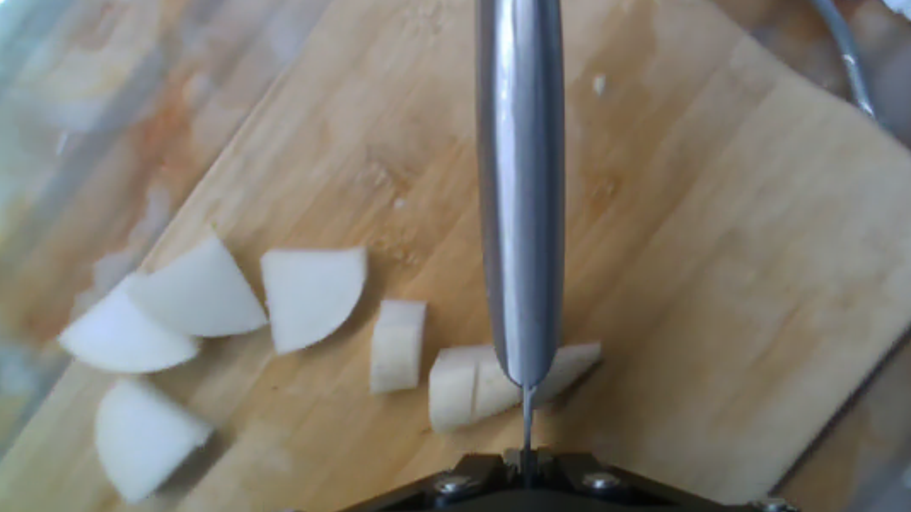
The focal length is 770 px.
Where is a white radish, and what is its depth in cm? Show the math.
Position in the image: (149, 432)
Endpoints: (103, 397), (173, 470)
Span in the image = sqrt((173 - 103)^2 + (470 - 397)^2) = 101 px
Real span ≈ 3.4 cm
Distance from the camera = focal length * real span / span in the image = 770 * 3.4 / 101 = 25.9 cm
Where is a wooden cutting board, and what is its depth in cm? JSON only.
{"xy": [770, 236], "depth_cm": 28.0}
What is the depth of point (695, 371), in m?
0.28
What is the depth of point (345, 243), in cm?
27.1
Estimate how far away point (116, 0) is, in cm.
27.1
